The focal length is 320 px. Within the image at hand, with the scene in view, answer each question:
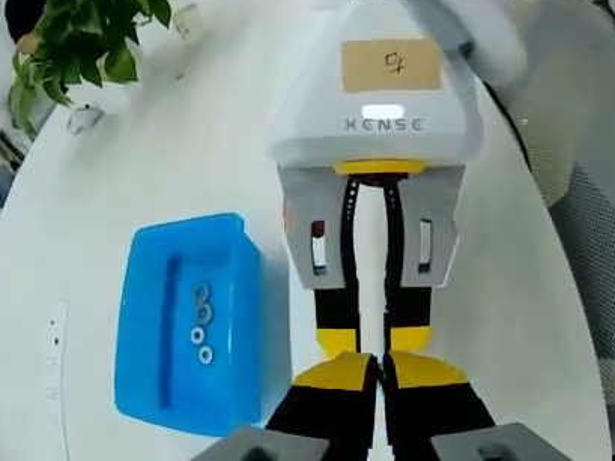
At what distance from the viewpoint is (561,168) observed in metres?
0.240

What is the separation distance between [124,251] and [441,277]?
350mm

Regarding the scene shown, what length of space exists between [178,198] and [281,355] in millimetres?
218

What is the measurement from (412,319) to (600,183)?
0.240 meters

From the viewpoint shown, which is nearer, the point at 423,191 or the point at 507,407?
the point at 423,191

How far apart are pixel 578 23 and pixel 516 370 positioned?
0.328m

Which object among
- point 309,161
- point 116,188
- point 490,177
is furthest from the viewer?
point 116,188

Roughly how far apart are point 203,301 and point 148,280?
0.059 metres

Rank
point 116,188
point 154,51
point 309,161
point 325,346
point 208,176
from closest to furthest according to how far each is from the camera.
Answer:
point 309,161 < point 325,346 < point 208,176 < point 116,188 < point 154,51

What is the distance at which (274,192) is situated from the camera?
1.031 feet

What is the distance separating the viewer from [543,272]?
0.202 meters

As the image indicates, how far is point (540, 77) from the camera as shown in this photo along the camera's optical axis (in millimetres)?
241

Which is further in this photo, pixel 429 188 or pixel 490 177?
pixel 490 177

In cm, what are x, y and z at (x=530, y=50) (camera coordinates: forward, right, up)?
(24.1, 23.4, 20.0)

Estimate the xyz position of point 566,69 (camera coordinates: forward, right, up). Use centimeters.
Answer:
(20.6, 25.0, 16.2)

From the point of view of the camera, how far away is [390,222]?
143 mm

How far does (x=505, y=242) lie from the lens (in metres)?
0.224

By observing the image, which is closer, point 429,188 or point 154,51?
point 429,188

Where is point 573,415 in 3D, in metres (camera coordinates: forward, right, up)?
(0.143, 0.185, -0.148)

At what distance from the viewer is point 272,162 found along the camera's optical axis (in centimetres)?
33.4

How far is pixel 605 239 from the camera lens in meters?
0.199

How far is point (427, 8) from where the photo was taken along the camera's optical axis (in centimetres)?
7.0

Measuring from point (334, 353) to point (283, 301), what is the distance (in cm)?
10.7
